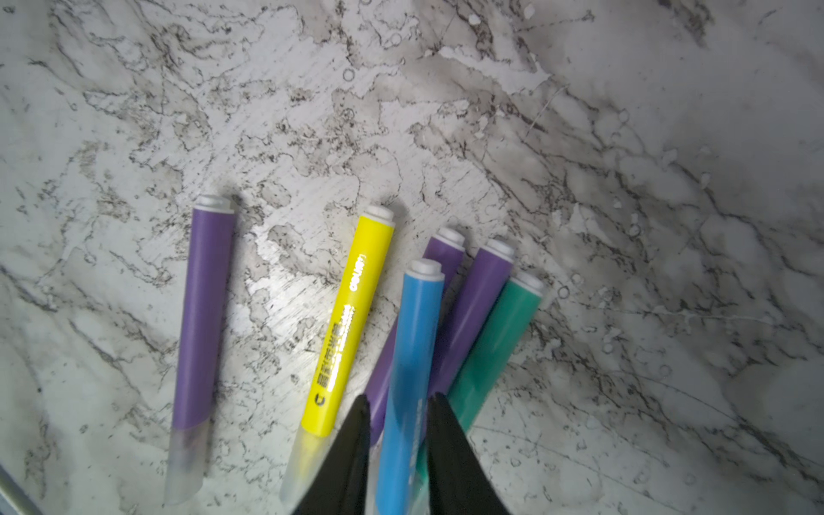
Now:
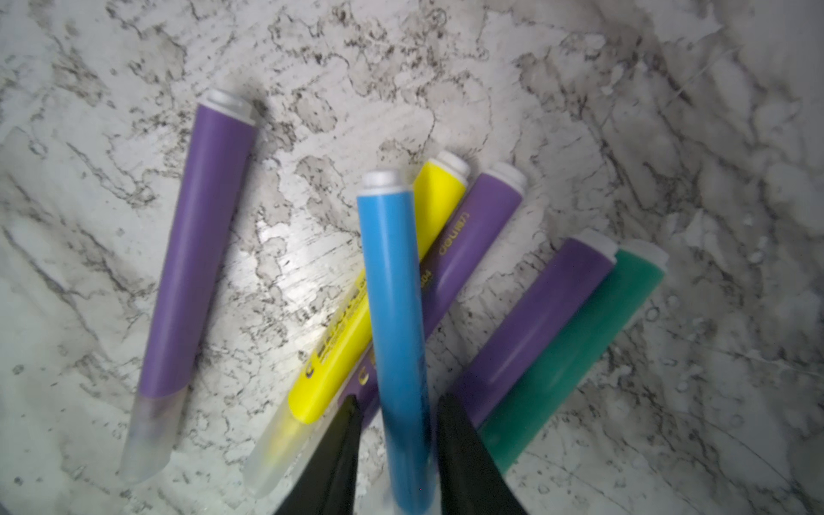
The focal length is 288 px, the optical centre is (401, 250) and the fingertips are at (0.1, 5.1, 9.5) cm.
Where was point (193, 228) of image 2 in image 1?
[199, 294]
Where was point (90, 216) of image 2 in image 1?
[128, 299]
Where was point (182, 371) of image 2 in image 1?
[203, 404]
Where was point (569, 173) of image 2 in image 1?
[467, 198]
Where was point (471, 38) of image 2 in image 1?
[374, 122]
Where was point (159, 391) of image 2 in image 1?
[188, 423]
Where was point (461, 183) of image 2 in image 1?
[388, 225]
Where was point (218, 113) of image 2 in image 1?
[207, 212]
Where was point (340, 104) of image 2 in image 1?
[292, 185]
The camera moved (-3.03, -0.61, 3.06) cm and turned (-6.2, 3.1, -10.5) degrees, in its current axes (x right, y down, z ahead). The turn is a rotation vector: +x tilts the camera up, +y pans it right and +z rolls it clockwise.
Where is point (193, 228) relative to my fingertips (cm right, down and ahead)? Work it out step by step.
Same point in image 1: (199, 294)
Lens distortion: small
Corrected for the turn = (199, 294) rotated by (6.2, -3.1, 10.5) degrees = (174, 224)
Disparity in x = 174 - 193 = -19 px
Pixels from centre = 174 - 401 = -227 px
Depth = (focal length * move right - pixels from centre * move ahead) / disparity = (288 * (-3.03) - (-227) * 3.06) / (-19) = (-872.64 - (-694.62)) / (-19) = -178.02 / (-19) = 9.4 cm
Right of the camera = (x - centre x) * depth / focal length = (193 - 401) * 9.4 / 288 = -6.8 cm
Down from the camera = (y - centre y) * depth / focal length = (228 - 250) * 9.4 / 288 = -0.7 cm
Offset = (right, down, depth) - fingertips = (-6.8, -0.7, 9.4) - (0.1, 5.1, 9.5) = (-6.9, -5.8, -0.1) cm
If I closed now, would that point be between the fingertips? no
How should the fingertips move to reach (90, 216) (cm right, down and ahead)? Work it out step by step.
Same point in image 1: (128, 299)
Lens distortion: small
Corrected for the turn = (128, 299) rotated by (6.2, -3.1, 10.5) degrees = (96, 215)
Disparity in x = 96 - 90 = 6 px, too small to triangulate
Depth by eye: about 10.2 cm
Right of the camera = (x - centre x) * depth / focal length = (90 - 401) * 10.2 / 288 = -11.0 cm
Down from the camera = (y - centre y) * depth / focal length = (216 - 250) * 10.2 / 288 = -1.2 cm
Offset = (right, down, depth) - fingertips = (-11.0, -1.2, 10.2) - (0.1, 5.1, 9.5) = (-11.1, -6.3, 0.7) cm
If I closed now, would that point be between the fingertips? no
